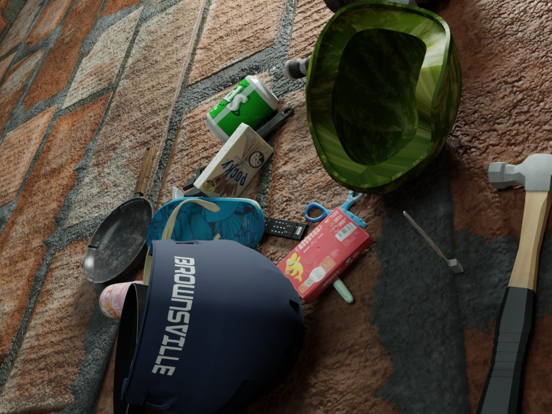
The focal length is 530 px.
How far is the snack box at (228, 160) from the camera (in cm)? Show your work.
Edges: (259, 135), (210, 197)
Actual span ≈ 14.9 cm
Apparent span = √((259 - 210)² + (197 - 135)²) = 79 px
Depth = focal length · actual span / apparent span = 530 · 14.9 / 79 = 100.0 cm
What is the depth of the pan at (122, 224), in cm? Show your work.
Edges: (155, 153), (84, 269)
Actual span ≈ 29.8 cm
Apparent span = √((155 - 84)² + (269 - 153)²) = 136 px
Depth = focal length · actual span / apparent span = 530 · 29.8 / 136 = 116.1 cm
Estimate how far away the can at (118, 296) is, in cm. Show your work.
Edges: (137, 280), (111, 318)
Actual span ≈ 8.5 cm
Apparent span = √((137 - 111)² + (318 - 280)²) = 46 px
Depth = focal length · actual span / apparent span = 530 · 8.5 / 46 = 97.9 cm
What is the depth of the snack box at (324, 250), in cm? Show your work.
Edges: (355, 222), (292, 285)
Actual span ≈ 13.3 cm
Apparent span = √((355 - 292)² + (285 - 222)²) = 89 px
Depth = focal length · actual span / apparent span = 530 · 13.3 / 89 = 79.2 cm
